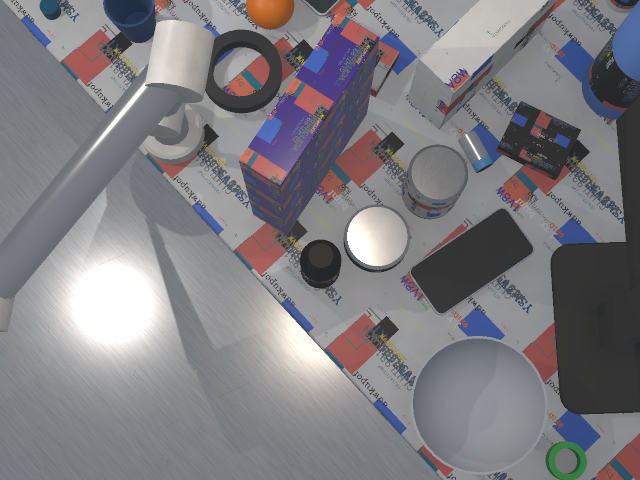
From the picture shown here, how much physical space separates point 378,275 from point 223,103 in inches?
11.95

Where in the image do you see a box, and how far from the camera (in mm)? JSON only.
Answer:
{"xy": [310, 124], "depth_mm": 1188}

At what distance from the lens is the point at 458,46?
133.9 cm

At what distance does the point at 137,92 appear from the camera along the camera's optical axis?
116.8 cm

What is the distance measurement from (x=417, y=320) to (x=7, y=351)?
1051mm

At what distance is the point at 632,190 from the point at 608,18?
289 mm

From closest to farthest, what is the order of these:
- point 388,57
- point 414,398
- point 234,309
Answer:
point 414,398 < point 388,57 < point 234,309

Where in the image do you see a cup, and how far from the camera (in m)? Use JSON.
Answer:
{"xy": [132, 15], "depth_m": 1.512}

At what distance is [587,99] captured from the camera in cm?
149.1

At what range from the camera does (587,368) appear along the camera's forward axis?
56.25 inches

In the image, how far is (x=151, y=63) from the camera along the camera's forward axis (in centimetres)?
116.0

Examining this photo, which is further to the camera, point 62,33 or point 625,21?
point 62,33

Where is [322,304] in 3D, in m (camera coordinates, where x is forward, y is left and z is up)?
(1.450, -0.003, -0.084)

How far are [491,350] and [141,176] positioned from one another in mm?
1055

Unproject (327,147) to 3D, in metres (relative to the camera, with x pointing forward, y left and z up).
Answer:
(1.332, -0.009, 0.110)

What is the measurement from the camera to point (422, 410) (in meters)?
1.403

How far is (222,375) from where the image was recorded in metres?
2.184

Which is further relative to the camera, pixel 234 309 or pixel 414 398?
pixel 234 309

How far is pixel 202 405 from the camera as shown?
7.132 feet
